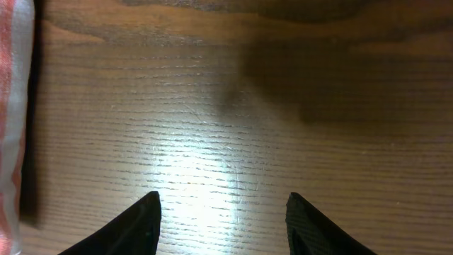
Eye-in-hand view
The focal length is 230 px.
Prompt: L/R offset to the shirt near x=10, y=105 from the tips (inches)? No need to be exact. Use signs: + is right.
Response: -6

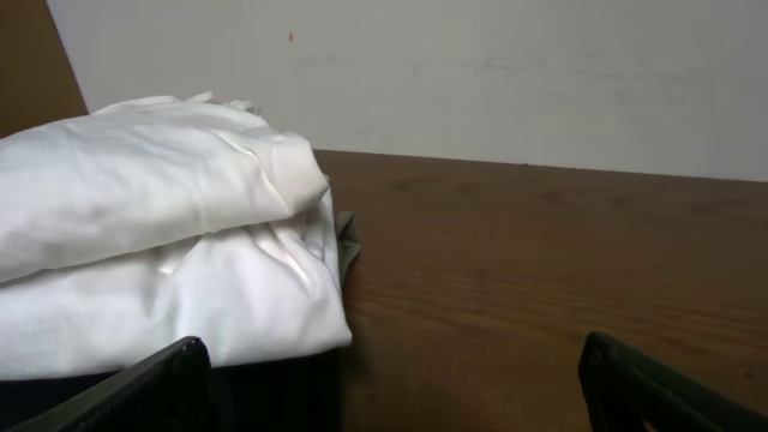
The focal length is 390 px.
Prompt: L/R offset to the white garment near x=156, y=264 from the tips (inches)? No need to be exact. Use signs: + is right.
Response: -4

